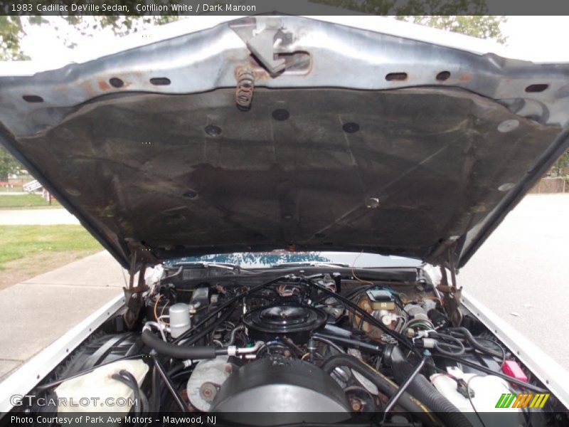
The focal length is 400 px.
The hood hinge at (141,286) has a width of 7.6cm.
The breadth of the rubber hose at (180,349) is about 3.6cm.
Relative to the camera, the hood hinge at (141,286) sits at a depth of 160.6cm.
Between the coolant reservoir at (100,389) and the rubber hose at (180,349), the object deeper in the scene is the rubber hose.
